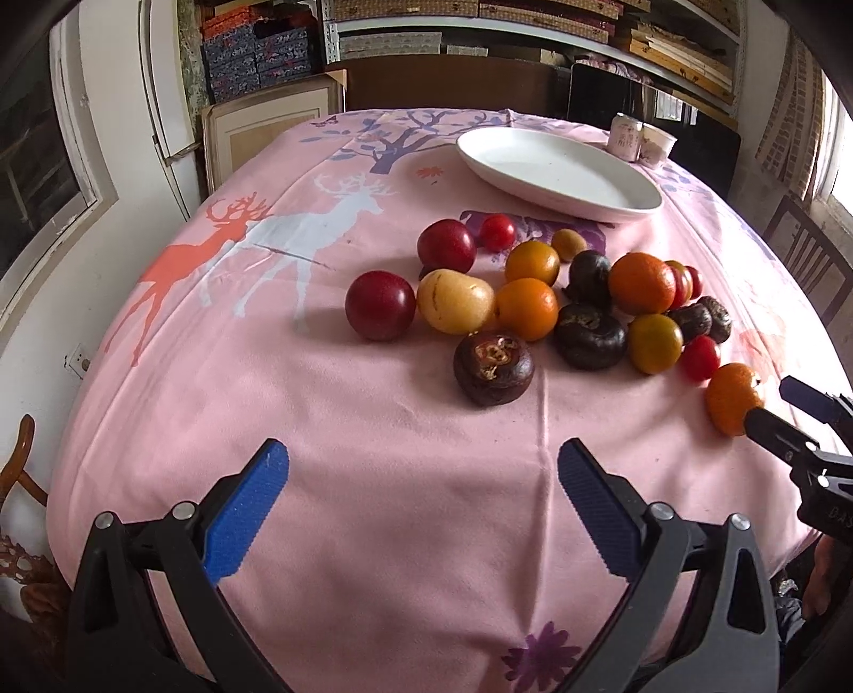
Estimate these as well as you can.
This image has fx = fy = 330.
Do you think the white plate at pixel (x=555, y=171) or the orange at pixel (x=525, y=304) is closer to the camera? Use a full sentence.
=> Weighing the white plate at pixel (x=555, y=171) against the orange at pixel (x=525, y=304) for camera distance, the nearer is the orange.
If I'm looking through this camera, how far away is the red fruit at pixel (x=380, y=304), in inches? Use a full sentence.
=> In camera coordinates, the red fruit at pixel (x=380, y=304) has a depth of 6.6 in.
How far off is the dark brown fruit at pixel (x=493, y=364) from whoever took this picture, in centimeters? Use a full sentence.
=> The dark brown fruit at pixel (x=493, y=364) has a depth from the camera of 15.2 cm.
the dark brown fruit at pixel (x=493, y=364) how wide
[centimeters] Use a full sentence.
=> A gripper closing on the dark brown fruit at pixel (x=493, y=364) needs an opening of about 4.0 cm.
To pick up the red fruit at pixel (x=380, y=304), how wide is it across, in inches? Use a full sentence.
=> The physical width of the red fruit at pixel (x=380, y=304) comes out to 1.5 in.
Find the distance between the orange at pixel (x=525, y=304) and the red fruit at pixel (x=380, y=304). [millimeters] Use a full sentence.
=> Going straight from the orange at pixel (x=525, y=304) to the red fruit at pixel (x=380, y=304) covers 77 mm.
